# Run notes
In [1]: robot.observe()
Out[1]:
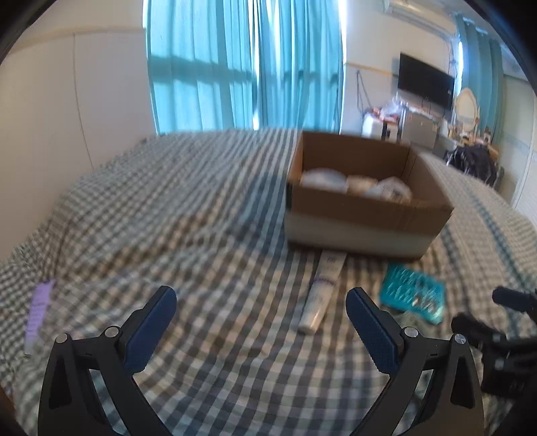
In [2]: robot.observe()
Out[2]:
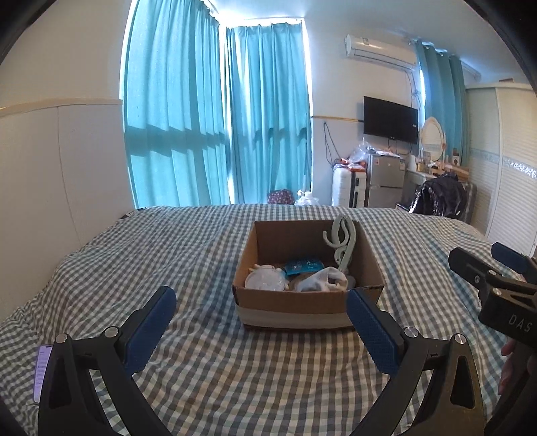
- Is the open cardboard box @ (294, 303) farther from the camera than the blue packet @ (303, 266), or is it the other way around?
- The blue packet.
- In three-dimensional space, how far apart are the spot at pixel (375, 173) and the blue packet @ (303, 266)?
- Around 69.8 inches.
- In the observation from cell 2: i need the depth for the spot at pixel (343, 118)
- Around 74.1 inches.
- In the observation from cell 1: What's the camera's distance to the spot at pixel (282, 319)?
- Around 8.0 inches.
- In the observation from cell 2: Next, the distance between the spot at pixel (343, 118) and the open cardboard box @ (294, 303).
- Around 88.6 inches.
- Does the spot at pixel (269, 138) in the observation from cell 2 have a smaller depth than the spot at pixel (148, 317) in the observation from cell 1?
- No.
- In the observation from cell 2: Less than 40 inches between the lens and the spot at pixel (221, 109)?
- No.
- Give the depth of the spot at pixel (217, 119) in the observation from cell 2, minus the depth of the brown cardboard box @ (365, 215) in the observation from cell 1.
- 63.8 inches.
